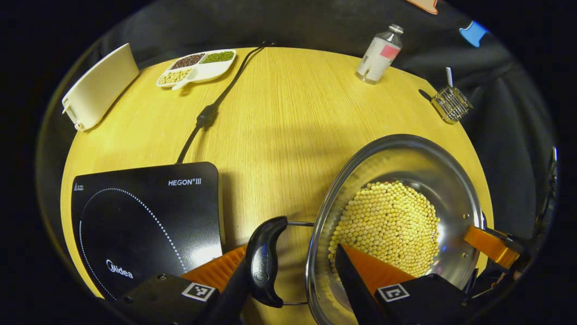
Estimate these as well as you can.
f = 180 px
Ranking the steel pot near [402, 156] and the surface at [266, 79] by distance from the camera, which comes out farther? The surface at [266, 79]
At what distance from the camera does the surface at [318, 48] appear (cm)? About 38.6 cm
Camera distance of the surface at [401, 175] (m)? About 0.187 m
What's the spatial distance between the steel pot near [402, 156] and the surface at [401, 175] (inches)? About 1.3 in
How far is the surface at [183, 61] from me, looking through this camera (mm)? About 300 mm
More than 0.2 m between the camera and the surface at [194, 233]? No
